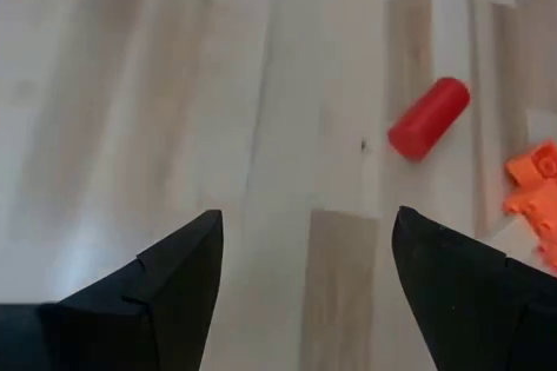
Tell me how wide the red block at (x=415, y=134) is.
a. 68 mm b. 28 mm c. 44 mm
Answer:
b
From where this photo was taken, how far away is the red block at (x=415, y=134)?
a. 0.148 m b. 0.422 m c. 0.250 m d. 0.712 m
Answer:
c
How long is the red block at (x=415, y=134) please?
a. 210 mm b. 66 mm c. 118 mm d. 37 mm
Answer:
b
